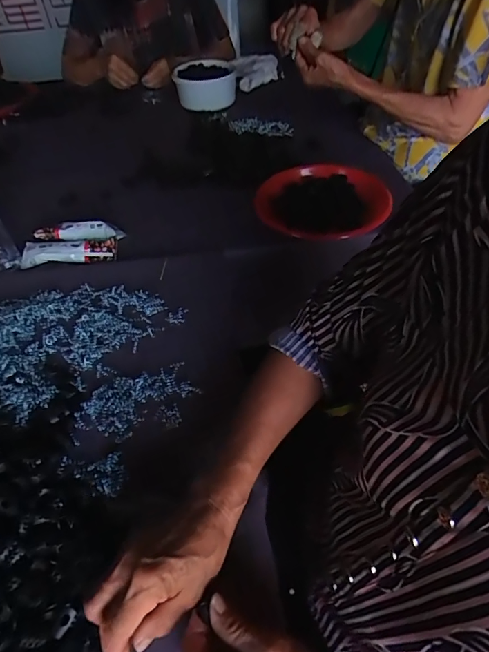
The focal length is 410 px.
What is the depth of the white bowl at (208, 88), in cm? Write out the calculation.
Edge pixels: (172, 77), (236, 77)
Actual size ≈ 15.8 cm
Size in the image = 236 - 172 = 64 px
Distance = focal length * actual size / size in the image = 410 * 15.8 / 64 = 101.2 cm
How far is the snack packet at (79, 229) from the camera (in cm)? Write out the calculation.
Edge pixels: (33, 234), (122, 231)
Actual size ≈ 15.0 cm
Size in the image = sqrt((122 - 33)^2 + (234 - 231)^2) = 89 px
Distance = focal length * actual size / size in the image = 410 * 15.0 / 89 = 69.1 cm
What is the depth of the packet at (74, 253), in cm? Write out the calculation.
Edge pixels: (21, 256), (117, 247)
Actual size ≈ 15.6 cm
Size in the image = sqrt((117 - 21)^2 + (256 - 247)^2) = 96 px
Distance = focal length * actual size / size in the image = 410 * 15.6 / 96 = 66.6 cm
